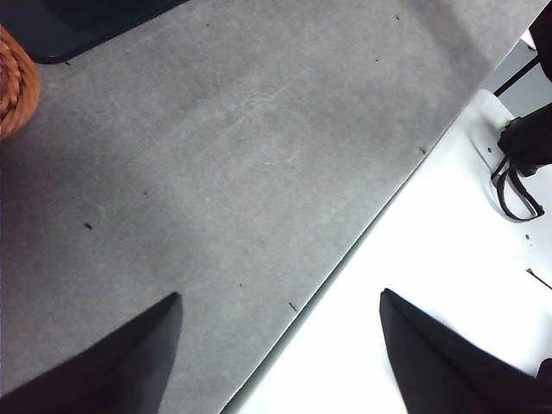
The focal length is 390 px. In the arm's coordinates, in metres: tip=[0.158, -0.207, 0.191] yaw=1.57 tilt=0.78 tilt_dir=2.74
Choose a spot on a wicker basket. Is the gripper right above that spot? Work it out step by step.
Wicker basket: at (20, 82)
Spot straight below the gripper: (195, 329)
Error right in the image ≈ -0.114 m
Error up in the image ≈ 0.122 m
Image right, in the arm's axes = (cos(yaw), sin(yaw)) = (cos(1.57), sin(1.57)) = (0.001, 1.000)
Image up, in the arm's axes = (-sin(yaw), cos(yaw)) = (-1.000, 0.001)
Move = error right * image right + error up * image up = -0.114 * (0.001, 1.000) + 0.122 * (-1.000, 0.001) = (-0.122, -0.114) m
Target = tip + move = (0.158, -0.207) + (-0.122, -0.114) = (0.036, -0.321) m
Length of the move = sqrt((-0.122)^2 + (-0.114)^2) = 0.167 m
Lined up (within 0.02 m)? 0.167 >= 0.02, so no
